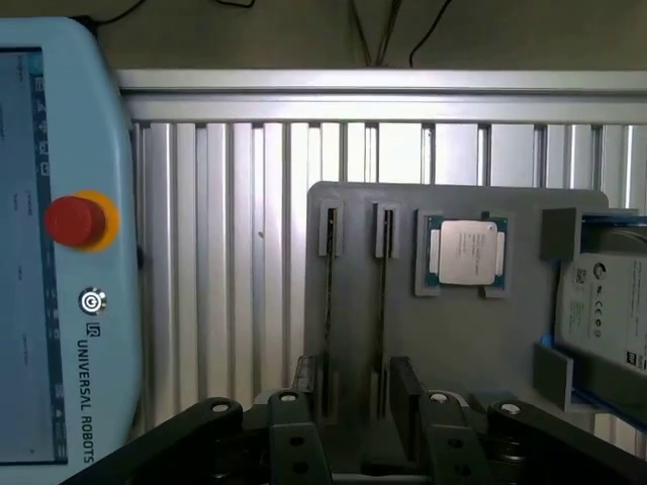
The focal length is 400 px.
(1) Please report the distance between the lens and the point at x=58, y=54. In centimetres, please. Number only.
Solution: 23.6
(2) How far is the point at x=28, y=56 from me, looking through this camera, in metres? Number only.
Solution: 0.239
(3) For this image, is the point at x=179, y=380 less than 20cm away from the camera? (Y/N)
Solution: N
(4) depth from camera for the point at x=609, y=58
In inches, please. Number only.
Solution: 42.3
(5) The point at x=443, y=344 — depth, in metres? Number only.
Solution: 0.276
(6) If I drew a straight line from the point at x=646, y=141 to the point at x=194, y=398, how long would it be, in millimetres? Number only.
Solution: 371
